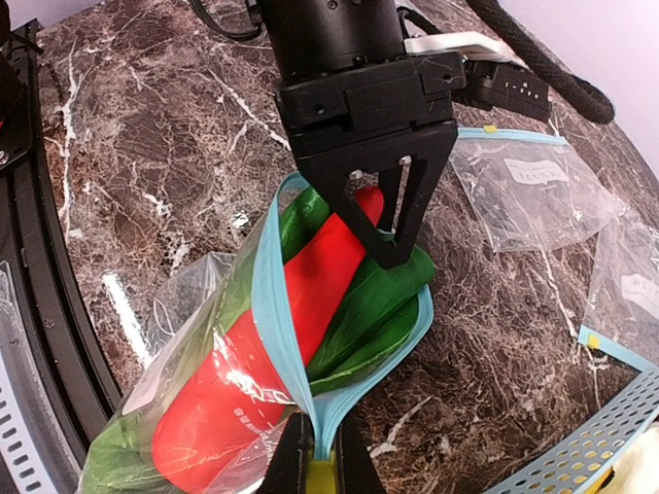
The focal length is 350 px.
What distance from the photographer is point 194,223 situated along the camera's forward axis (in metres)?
0.248

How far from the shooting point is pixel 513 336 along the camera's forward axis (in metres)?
0.247

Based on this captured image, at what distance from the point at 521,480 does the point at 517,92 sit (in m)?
0.249

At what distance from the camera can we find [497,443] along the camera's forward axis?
214 mm

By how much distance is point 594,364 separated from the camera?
245mm

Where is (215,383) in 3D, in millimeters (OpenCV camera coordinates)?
(-38, 50, 120)

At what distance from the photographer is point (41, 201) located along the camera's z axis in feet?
0.775

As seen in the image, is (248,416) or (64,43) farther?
(64,43)

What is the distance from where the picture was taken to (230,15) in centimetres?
34.9

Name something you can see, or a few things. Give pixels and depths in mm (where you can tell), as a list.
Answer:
- light-blue zipper (270, 298)
- red-orange tapered vegetable (317, 276): 144 mm

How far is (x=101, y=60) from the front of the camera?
0.999 ft

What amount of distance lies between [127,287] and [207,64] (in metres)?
0.233

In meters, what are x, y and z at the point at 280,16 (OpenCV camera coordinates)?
(-0.015, -0.085, 0.111)

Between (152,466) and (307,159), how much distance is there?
5.65 inches

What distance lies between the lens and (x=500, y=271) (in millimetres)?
266

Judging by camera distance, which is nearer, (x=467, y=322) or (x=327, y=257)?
(x=327, y=257)

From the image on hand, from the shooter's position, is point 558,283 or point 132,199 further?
point 558,283

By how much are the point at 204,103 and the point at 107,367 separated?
0.235 meters
